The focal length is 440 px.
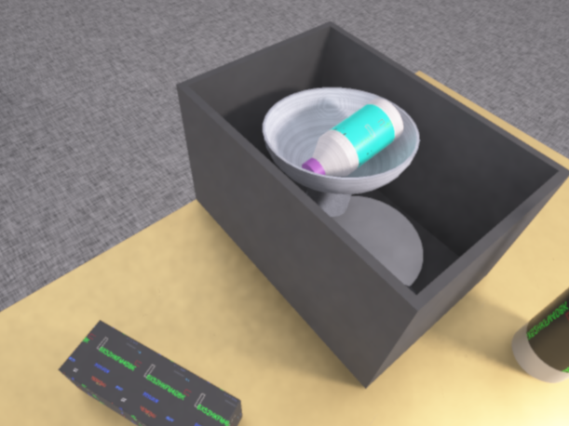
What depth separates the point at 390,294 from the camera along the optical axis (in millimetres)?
381

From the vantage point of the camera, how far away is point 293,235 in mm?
478

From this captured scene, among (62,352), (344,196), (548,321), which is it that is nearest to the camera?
(548,321)

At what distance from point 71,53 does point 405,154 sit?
250.1cm

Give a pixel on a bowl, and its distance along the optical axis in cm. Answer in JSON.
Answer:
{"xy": [314, 118], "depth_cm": 62.2}

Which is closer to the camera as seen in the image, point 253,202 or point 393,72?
point 253,202

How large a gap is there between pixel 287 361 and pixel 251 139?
33.5 cm

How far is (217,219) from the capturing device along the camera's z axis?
0.666 metres

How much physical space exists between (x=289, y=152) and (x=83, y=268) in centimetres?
33.5

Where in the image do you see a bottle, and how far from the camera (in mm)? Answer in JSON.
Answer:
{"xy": [356, 139], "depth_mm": 525}

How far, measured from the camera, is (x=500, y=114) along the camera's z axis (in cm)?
232.0

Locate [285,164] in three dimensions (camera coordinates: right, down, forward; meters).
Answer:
(0.001, -0.056, 0.500)

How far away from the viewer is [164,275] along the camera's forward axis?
0.616 metres

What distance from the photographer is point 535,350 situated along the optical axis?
0.529 metres

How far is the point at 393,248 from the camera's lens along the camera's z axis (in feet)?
2.147

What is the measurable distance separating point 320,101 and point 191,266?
300mm

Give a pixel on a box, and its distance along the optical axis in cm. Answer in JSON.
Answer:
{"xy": [149, 387], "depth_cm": 45.4}

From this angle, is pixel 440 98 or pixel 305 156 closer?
pixel 440 98

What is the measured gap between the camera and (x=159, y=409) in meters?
0.441

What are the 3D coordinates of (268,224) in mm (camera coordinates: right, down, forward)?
(-19, 14, 519)
